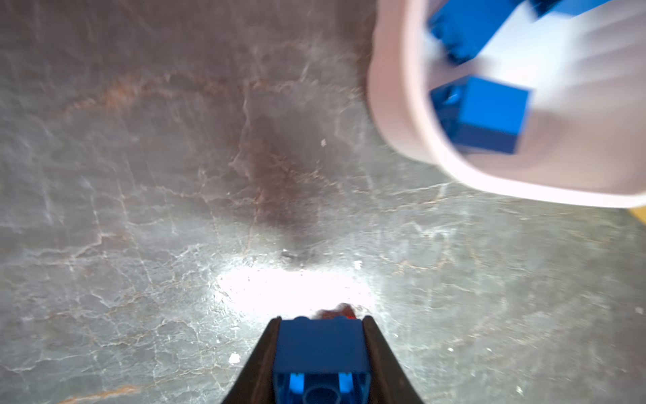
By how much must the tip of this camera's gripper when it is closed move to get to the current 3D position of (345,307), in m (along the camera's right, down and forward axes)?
(0.018, 0.021, 0.069)

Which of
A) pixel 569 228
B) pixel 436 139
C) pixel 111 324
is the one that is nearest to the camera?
pixel 436 139

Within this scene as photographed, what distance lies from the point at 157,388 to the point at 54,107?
165mm

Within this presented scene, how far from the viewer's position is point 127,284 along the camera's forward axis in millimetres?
135

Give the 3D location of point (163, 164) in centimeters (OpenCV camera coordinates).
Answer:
(-8.7, -1.9, 12.6)

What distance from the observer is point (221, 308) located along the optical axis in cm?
14.7

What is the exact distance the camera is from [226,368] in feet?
0.51

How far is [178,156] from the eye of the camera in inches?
4.99

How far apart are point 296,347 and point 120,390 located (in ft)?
0.50

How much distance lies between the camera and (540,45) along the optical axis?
14.8cm

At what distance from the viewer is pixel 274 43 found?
0.12 metres

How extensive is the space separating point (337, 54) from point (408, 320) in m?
0.18

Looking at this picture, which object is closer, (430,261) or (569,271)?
(430,261)

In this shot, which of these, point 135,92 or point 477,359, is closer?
point 135,92

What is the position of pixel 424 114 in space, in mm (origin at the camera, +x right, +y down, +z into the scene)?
(35, -27, 77)

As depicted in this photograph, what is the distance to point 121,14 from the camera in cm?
11.1

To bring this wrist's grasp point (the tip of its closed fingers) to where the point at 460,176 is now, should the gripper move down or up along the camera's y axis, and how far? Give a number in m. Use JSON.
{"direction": "up", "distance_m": 0.059}

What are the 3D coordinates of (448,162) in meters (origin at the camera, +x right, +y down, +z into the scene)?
(0.046, -0.013, 0.082)

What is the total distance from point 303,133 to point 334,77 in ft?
0.12

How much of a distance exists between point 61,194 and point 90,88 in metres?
0.05

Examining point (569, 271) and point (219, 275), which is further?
point (569, 271)

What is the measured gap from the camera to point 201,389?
0.509ft

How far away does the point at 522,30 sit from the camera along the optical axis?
5.67 inches

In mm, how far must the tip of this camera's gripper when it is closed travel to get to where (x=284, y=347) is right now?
19

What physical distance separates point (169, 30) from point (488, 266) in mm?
253

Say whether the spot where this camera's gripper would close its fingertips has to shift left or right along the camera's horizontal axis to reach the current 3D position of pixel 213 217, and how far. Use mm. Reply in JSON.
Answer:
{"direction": "left", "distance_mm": 63}

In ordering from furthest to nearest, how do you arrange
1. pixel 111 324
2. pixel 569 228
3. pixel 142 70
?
pixel 569 228
pixel 111 324
pixel 142 70
